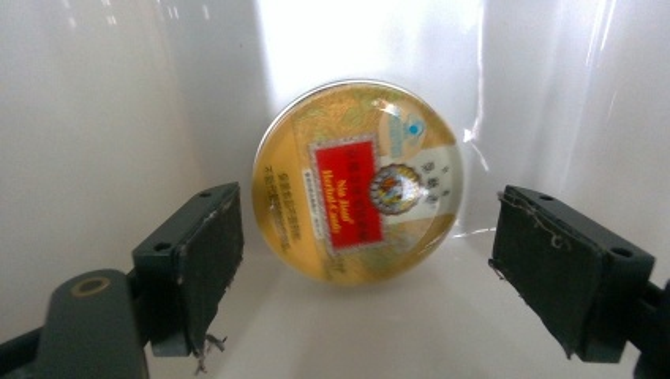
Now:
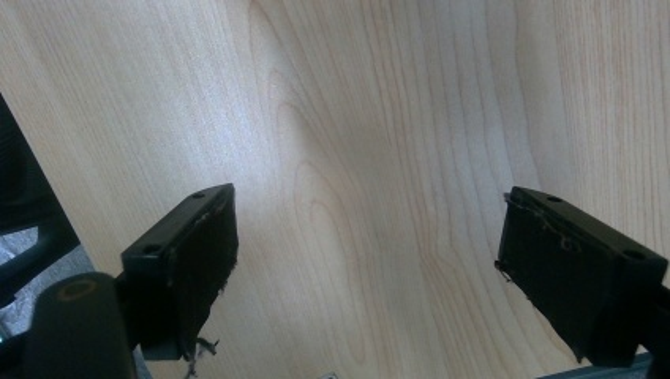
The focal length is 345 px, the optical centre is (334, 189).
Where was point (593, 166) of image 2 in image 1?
out of view
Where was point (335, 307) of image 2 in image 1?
out of view
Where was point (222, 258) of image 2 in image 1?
on the gripper
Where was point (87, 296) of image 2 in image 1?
on the gripper
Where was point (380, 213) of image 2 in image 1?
out of view
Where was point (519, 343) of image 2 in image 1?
out of view
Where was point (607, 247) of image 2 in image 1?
on the gripper
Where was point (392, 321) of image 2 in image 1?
out of view
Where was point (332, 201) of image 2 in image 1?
out of view
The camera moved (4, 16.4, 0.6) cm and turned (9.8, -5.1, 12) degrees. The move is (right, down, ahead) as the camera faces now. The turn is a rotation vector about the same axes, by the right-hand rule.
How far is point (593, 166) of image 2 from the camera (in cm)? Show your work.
Same point in image 1: out of view, so can't triangulate
Estimated depth: about 17.6 cm
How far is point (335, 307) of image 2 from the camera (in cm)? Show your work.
Same point in image 1: out of view, so can't triangulate
Estimated depth: about 19.5 cm
